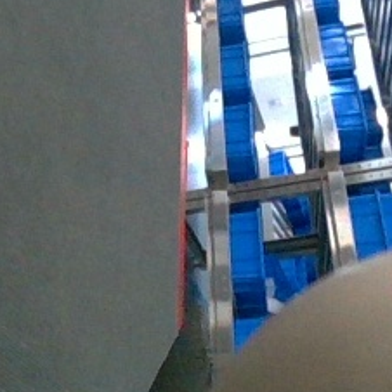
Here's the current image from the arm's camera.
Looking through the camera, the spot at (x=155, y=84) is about 743 mm away.
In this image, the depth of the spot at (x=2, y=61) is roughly 409 mm.
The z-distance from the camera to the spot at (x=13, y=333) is 370 mm.
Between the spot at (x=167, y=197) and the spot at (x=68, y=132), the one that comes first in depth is the spot at (x=68, y=132).
